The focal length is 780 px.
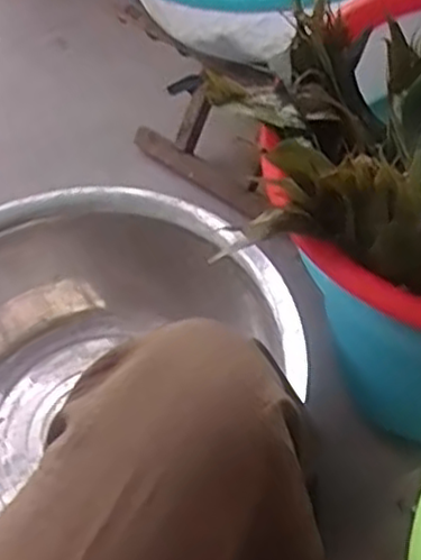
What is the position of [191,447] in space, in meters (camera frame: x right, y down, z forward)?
(-0.009, 0.075, 0.349)

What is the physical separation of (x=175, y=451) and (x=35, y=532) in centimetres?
7.0

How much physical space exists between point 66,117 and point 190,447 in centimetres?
102.9

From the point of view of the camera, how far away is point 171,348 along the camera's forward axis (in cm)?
37.2

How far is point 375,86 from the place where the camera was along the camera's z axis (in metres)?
0.748

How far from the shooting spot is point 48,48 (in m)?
1.384

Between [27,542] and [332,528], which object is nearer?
[27,542]

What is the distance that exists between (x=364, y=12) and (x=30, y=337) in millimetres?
541

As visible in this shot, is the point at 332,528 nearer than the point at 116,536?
No

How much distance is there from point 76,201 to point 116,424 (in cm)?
60.9

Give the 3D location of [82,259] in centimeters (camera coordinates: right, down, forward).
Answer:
(-15.2, -2.3, 95.4)

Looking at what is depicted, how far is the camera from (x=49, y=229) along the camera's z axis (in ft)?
3.083

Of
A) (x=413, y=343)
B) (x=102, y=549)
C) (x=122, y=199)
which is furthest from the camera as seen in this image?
(x=122, y=199)

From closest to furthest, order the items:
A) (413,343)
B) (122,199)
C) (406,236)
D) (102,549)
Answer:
(102,549) < (406,236) < (413,343) < (122,199)

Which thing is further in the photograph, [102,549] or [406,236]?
[406,236]

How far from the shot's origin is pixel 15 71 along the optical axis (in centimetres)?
138.8

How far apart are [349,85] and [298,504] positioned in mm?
427

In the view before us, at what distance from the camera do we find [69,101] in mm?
1333

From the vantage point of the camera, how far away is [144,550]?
33.3cm

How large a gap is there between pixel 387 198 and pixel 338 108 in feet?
0.471

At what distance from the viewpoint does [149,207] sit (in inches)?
36.65

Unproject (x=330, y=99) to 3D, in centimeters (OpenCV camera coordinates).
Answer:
(9.6, -14.4, 62.8)

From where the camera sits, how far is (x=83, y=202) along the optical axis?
3.067ft
